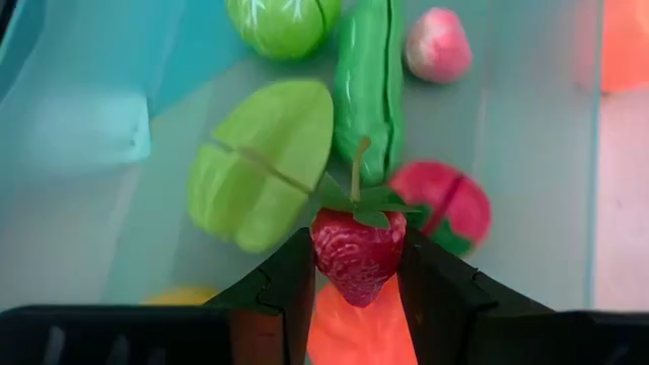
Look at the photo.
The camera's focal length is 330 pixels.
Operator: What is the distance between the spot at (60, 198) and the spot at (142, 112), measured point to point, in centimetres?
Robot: 5.6 cm.
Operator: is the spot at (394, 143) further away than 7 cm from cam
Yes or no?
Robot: Yes.
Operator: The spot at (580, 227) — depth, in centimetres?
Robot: 15.9 cm.
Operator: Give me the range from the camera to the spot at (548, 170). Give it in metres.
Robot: 0.164 m.
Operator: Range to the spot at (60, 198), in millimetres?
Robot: 157 mm.
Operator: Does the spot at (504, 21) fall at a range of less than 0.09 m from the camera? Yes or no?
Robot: No.
